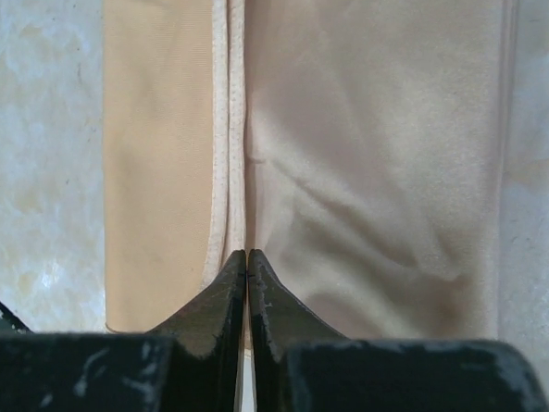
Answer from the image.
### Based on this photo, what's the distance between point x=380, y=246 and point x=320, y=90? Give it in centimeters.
6.0

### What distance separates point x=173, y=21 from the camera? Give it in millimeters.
165

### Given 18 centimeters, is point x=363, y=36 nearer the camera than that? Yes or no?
Yes

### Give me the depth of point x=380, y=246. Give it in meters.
0.142

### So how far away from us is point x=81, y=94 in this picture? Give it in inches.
8.3

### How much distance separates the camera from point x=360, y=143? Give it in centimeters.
14.2

